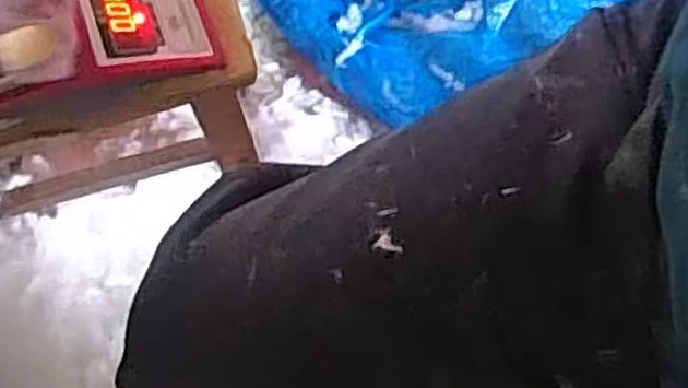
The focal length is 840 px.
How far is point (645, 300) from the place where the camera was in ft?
1.39

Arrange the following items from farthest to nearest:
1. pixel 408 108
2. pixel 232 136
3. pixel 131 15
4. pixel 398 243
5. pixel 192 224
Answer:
pixel 408 108 → pixel 232 136 → pixel 131 15 → pixel 192 224 → pixel 398 243

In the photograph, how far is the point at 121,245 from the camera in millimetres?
768

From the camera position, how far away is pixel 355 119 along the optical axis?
1011mm

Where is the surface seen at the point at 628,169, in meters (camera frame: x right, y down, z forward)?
(0.134, -0.012, 0.404)

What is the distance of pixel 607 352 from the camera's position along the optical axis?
43.7cm

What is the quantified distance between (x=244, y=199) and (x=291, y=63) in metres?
0.61

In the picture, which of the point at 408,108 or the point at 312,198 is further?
the point at 408,108

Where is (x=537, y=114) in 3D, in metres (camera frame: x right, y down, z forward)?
(0.099, -0.041, 0.432)

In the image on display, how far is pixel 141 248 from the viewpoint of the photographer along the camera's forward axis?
764 mm

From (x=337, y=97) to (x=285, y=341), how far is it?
2.085 feet

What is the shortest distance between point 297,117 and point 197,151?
11.22 inches

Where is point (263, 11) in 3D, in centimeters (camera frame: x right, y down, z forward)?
(-10.3, -23.3, 105.5)

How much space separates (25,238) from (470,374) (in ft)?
1.43

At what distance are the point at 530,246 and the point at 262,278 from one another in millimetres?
132

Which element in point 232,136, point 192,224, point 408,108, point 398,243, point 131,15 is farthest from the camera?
point 408,108

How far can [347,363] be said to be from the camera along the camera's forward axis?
16.85 inches

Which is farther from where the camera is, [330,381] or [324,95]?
[324,95]

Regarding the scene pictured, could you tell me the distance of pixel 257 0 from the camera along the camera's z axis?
1.05 metres

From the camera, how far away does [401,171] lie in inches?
16.82

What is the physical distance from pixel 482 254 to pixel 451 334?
0.04 metres

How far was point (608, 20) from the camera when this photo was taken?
0.47 metres
